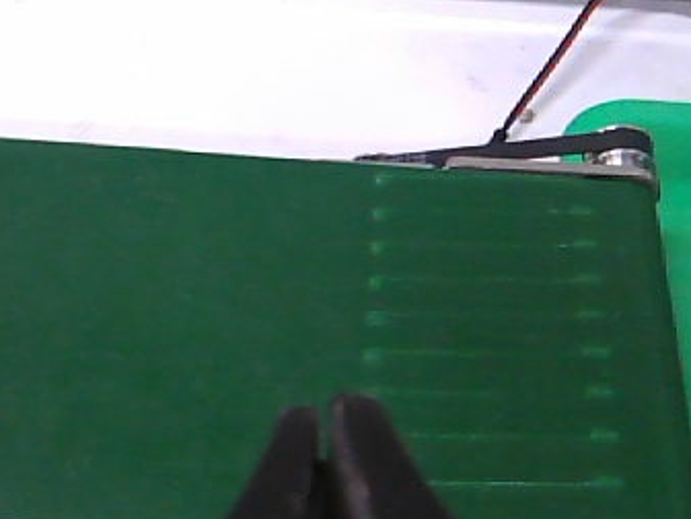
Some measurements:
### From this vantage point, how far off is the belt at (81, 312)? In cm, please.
33.9 centimetres

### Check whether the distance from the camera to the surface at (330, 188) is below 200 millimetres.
no

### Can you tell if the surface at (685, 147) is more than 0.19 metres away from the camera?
yes

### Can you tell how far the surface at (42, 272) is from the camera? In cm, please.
34.7 centimetres

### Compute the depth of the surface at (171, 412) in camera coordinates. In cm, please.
32.0 centimetres

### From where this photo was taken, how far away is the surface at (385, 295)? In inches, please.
13.7 inches

